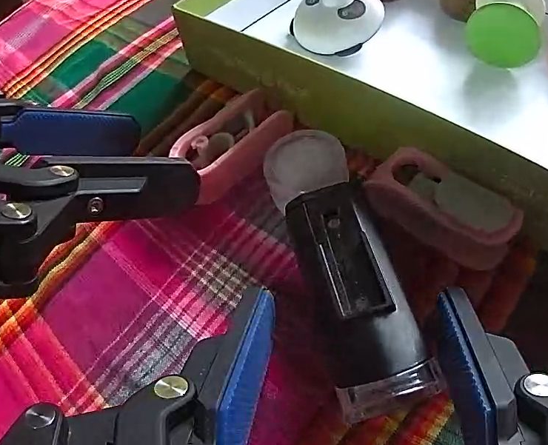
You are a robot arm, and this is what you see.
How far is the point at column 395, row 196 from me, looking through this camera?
12.8 cm
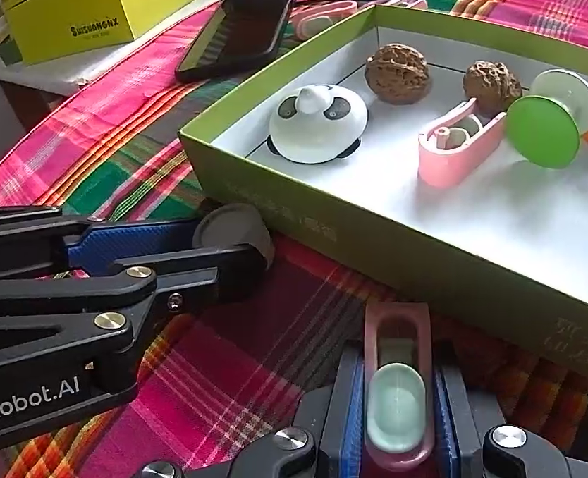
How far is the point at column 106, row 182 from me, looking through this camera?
23.3 cm
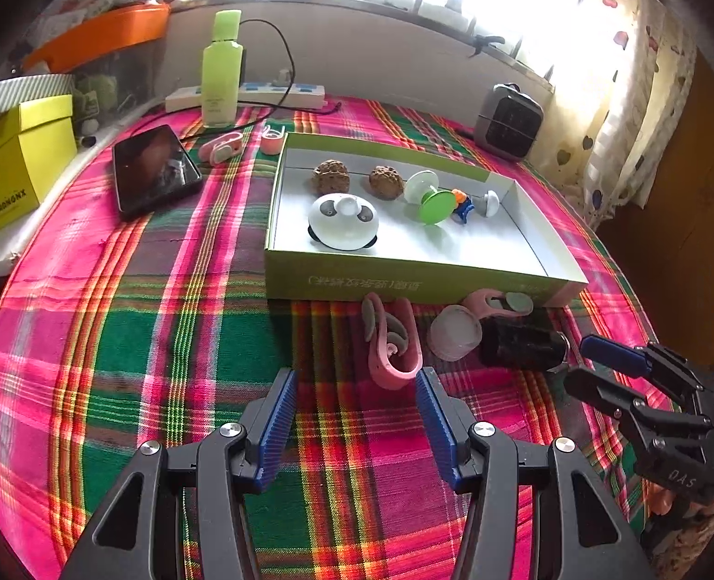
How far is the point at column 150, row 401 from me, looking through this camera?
9.9 cm
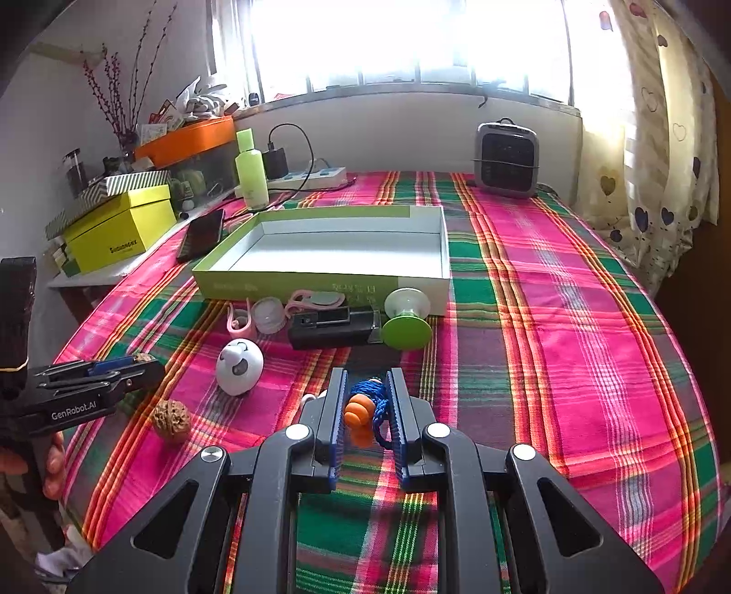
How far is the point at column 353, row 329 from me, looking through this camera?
19.0 cm
